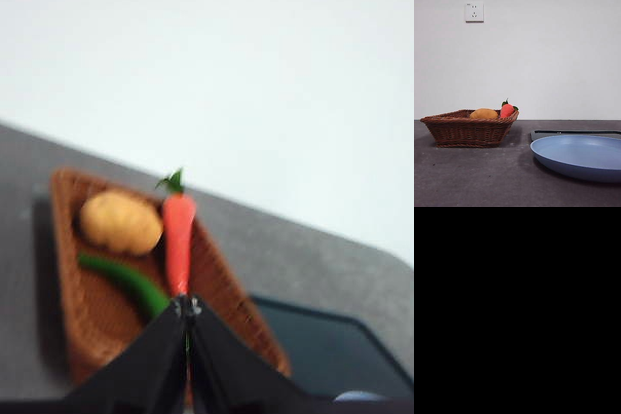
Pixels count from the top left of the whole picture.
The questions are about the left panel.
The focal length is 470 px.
The lateral offset of the pepper near (126, 282) from the gripper fingertips is 6 centimetres to the left.
In the pointing direction, the distance still to close between the jaws and the pepper near (126, 282) is 28 centimetres.
